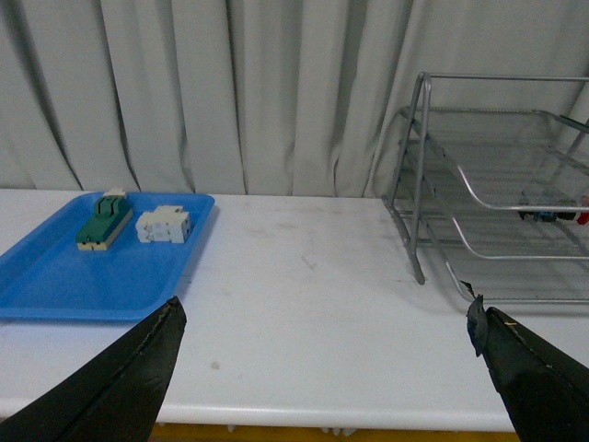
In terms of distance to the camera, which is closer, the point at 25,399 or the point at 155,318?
the point at 155,318

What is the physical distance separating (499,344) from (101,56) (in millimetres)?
703

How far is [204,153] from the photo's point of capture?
0.697 meters

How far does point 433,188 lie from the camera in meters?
0.515

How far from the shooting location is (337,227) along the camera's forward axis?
2.141 feet

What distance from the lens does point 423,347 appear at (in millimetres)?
425

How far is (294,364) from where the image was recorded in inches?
15.84

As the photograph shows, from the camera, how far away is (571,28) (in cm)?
56.6

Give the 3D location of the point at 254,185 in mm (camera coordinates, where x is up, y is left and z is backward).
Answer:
(82, 80, -739)

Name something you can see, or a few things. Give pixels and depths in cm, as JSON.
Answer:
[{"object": "green-and-cream switch", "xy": [102, 222], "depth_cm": 63.0}, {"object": "white block", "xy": [163, 226], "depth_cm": 61.5}]

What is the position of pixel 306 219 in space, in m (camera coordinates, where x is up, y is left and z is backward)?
(0.013, -0.022, -0.678)

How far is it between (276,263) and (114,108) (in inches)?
16.12

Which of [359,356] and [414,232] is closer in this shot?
[359,356]

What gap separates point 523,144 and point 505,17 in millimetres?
226

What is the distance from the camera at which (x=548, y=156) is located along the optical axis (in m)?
0.670

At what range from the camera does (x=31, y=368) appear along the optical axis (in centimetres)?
39.1

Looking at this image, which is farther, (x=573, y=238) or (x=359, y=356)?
(x=573, y=238)

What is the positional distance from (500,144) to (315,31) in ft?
1.291
